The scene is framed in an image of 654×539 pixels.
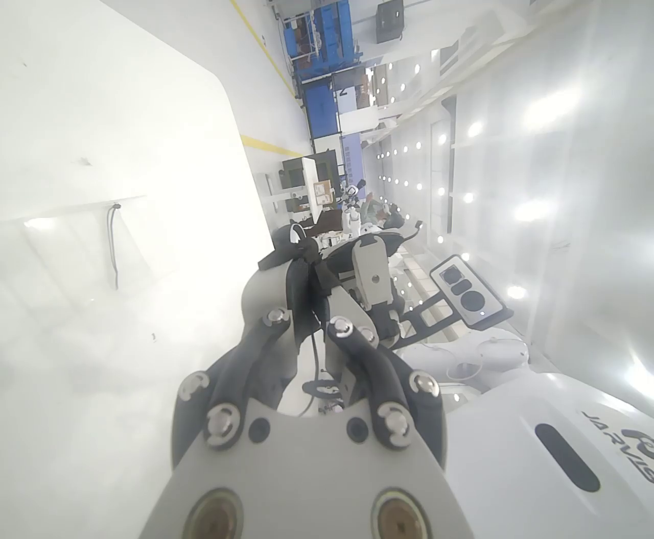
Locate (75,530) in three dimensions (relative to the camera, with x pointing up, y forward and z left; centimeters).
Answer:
(-22.0, 19.0, 20.0)

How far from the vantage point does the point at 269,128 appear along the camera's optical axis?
3088 mm

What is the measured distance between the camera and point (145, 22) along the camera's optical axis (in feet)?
4.118

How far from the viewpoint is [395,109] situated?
19.410ft

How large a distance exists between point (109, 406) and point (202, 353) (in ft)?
0.465

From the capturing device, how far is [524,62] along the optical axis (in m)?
3.746

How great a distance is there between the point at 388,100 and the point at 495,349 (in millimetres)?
7279

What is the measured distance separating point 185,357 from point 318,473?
35.0 cm

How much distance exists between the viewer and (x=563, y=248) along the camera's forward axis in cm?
359.2

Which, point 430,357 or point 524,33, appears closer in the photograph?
point 430,357

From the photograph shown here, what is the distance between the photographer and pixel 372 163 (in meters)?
6.373

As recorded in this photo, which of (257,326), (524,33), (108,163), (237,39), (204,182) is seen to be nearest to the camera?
(257,326)

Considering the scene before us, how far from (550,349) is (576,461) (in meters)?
5.401

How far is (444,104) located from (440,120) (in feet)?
1.006

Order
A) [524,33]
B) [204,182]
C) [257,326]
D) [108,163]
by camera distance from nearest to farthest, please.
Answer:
[257,326] → [108,163] → [204,182] → [524,33]

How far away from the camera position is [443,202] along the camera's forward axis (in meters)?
5.886

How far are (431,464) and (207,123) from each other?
617mm

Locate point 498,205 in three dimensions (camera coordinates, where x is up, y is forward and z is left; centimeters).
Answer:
(122.0, 449.1, -362.3)

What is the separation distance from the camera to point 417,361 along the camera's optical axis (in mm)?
545

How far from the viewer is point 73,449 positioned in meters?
0.197

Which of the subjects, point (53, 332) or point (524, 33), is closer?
point (53, 332)

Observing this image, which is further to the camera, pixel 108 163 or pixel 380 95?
pixel 380 95

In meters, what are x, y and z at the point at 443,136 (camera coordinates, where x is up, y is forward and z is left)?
(3.232, 5.608, -3.179)
